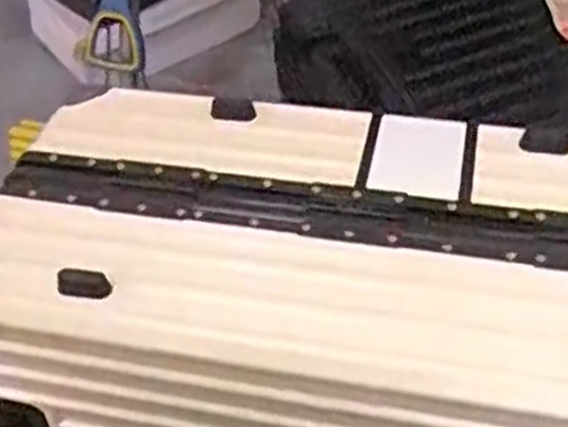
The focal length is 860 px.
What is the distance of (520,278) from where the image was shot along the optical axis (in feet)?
1.98

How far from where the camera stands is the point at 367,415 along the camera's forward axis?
590mm

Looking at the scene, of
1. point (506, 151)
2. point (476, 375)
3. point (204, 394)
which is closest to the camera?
point (476, 375)

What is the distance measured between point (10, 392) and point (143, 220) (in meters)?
0.18

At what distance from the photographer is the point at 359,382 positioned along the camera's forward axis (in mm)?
579

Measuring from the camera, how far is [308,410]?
1.981 feet

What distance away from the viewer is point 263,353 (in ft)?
1.95

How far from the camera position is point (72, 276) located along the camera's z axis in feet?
2.05

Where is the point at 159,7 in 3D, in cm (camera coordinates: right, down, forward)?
(-20.9, -34.4, 141.3)

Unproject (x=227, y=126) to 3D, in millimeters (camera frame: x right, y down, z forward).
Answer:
(-49, -76, 744)

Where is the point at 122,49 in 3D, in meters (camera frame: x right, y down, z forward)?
(-0.226, -0.229, 1.183)

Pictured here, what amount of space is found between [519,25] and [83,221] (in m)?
0.61

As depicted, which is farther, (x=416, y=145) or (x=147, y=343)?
(x=416, y=145)

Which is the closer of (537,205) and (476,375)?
(476,375)

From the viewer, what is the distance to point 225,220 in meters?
0.66

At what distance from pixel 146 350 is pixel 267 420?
101 millimetres

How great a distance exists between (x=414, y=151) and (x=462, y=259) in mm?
116

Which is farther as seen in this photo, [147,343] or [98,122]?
[98,122]

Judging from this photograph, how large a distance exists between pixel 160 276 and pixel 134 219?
6.6 centimetres

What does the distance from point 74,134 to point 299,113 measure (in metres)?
0.20

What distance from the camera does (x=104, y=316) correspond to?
62.0 cm

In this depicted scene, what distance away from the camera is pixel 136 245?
2.128ft

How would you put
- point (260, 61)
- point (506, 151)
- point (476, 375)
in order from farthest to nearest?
point (260, 61), point (506, 151), point (476, 375)
